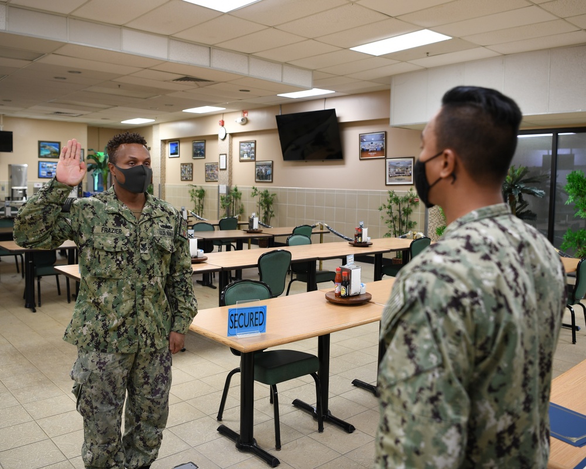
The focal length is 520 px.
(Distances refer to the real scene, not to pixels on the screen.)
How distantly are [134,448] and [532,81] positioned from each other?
6.89 metres

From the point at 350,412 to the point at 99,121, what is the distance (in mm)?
14251

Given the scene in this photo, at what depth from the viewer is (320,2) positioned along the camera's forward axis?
5.24 metres

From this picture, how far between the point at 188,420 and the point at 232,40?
511 centimetres

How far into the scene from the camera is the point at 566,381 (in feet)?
7.46

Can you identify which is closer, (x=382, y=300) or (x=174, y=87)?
(x=382, y=300)

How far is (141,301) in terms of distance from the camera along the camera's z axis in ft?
7.41

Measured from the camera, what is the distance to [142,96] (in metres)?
10.4

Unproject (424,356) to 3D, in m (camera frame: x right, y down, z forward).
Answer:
(0.23, 0.21, 0.90)

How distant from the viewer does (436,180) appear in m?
1.09

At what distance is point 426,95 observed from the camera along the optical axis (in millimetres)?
8266

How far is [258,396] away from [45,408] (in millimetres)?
1482

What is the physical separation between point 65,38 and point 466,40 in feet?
16.2

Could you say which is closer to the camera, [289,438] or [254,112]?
[289,438]

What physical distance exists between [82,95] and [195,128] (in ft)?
13.7

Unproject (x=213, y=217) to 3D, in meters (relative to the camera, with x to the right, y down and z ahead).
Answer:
(-2.18, -0.48, 14.18)

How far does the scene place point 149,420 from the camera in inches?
92.4

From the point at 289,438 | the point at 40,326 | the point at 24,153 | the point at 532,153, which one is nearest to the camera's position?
the point at 289,438

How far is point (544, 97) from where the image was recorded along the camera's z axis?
695cm

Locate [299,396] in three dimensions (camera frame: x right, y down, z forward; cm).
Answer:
(5, 122, 388)

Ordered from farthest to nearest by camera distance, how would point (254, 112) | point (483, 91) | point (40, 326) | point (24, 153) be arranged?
point (24, 153), point (254, 112), point (40, 326), point (483, 91)

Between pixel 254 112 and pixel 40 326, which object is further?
pixel 254 112

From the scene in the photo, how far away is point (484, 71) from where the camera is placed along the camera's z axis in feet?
24.7
